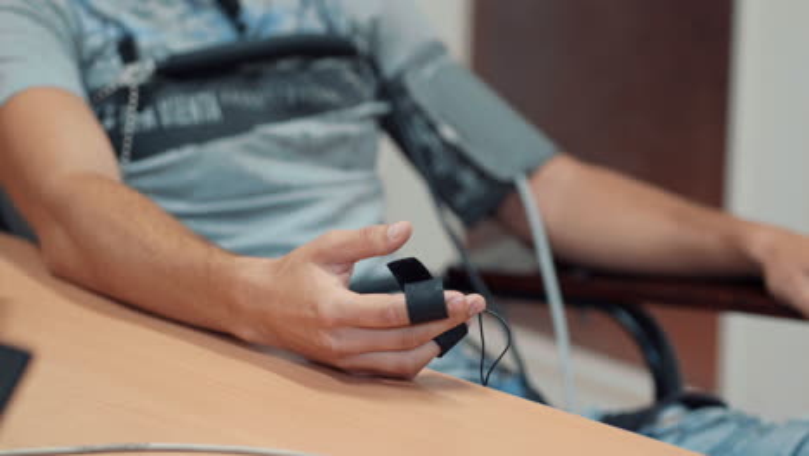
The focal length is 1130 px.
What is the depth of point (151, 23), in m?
0.955
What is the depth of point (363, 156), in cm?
106.1
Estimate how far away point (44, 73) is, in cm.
85.9
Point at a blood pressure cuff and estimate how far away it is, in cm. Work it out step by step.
Pixel: (460, 133)
Edge pixels: (401, 66), (510, 190)
Size in pixels = √((510 − 401)² + (190 − 66)²) = 165 px
True size ≈ 16.0 cm
Distance from the camera = focal length × true size / size in pixels = 1130 × 16.0 / 165 = 109.6 cm
